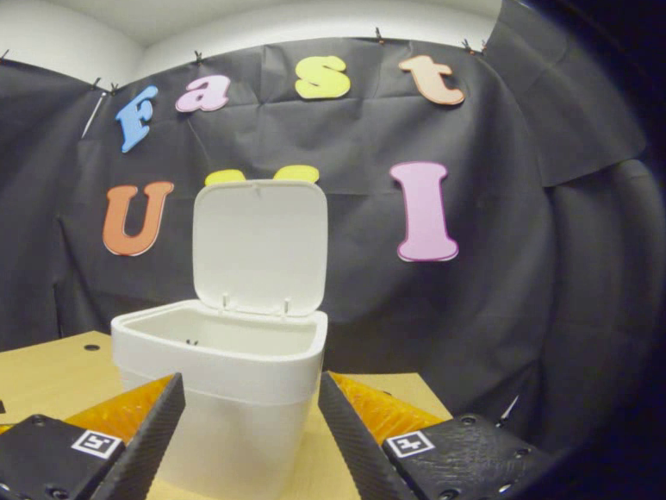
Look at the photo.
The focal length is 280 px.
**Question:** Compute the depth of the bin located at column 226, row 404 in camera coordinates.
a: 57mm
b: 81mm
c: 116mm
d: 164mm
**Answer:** d

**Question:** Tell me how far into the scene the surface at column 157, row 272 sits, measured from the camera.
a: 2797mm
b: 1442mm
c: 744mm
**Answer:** c

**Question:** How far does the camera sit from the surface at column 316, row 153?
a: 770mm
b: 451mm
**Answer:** a

